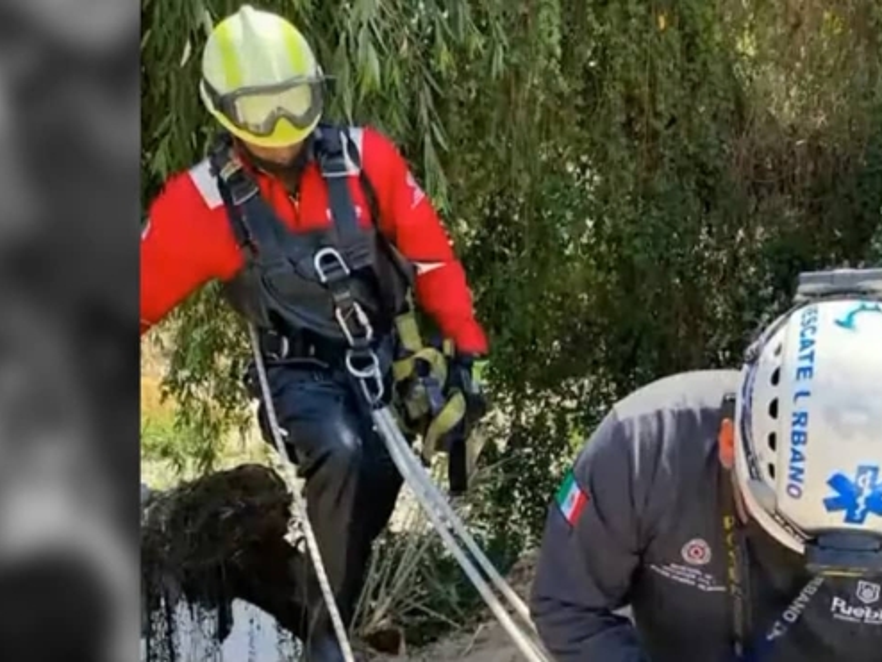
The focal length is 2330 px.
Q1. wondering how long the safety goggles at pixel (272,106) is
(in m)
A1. Looks like 0.193 meters.

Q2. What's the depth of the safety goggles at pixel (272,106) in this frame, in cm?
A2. It's roughly 418.3 centimeters from the lens.

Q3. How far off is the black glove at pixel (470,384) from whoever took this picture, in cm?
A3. 435.0 centimeters.

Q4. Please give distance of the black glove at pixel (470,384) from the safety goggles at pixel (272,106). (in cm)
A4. They're about 63.7 centimeters apart.

